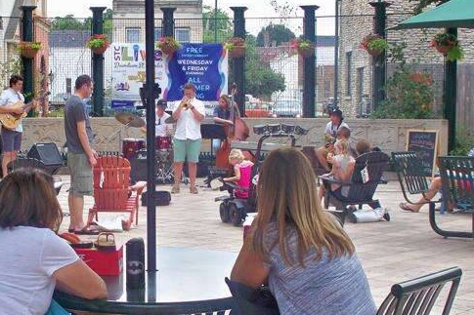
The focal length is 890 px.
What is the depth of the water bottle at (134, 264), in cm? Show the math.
Opposite edges: (135, 237), (134, 290)
True size ≈ 20.7 cm
Size in pixels = √((135 - 134)² + (290 - 237)²) = 53 px
Depth = focal length · true size / size in pixels = 890 · 20.7 / 53 = 347.6 cm
